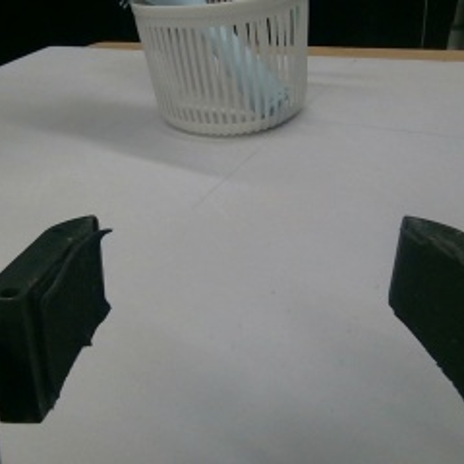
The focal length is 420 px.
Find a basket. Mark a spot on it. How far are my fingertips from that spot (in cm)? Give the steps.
Where the fingertips would meet: pixel (247, 256), depth: about 11.2 cm
Basket: pixel (225, 47), depth: about 28.2 cm
Ahead = object depth - fingertip depth = 28.2 - 11.2 = 17.0 cm
Right of the fingertips: about -0.1 cm
Down from the fingertips: about -13.1 cm
Total distance = sqrt(ahead^2 + right^2 + down^2) = sqrt(17.0^2 + (-0.1)^2 + (-13.1)^2) = 21.5 cm
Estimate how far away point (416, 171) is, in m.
0.25
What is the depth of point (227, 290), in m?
0.20
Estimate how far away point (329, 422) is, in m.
0.14
